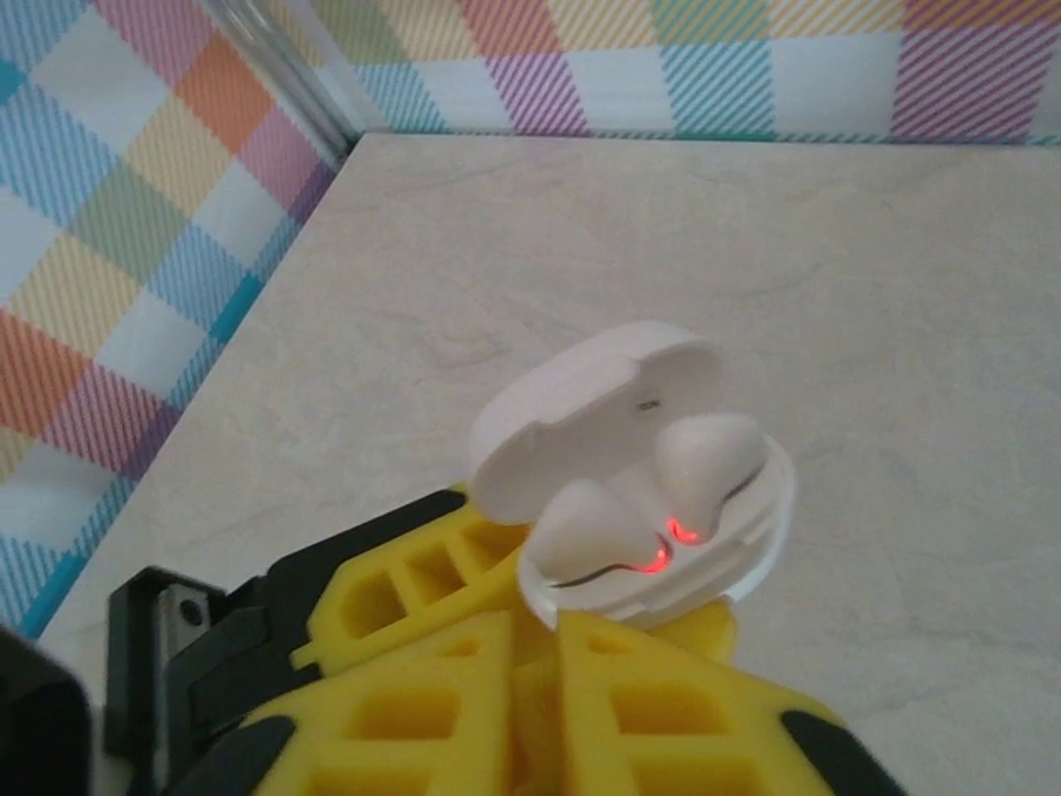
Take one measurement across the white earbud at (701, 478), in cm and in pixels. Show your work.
Physical size ≈ 1.6 cm
Edge pixels: (662, 487), (764, 464)
Apparent size = √((764 − 662)² + (487 − 464)²) = 105 px
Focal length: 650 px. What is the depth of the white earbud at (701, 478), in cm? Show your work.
Depth = focal length × physical size / apparent size = 650 × 1.6 / 105 = 9.9 cm
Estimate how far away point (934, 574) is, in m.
0.354
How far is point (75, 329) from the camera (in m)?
0.607
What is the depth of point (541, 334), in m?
0.532
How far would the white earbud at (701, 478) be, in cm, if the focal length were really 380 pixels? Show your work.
Depth = focal length × physical size / apparent size = 380 × 1.6 / 105 = 5.8 cm
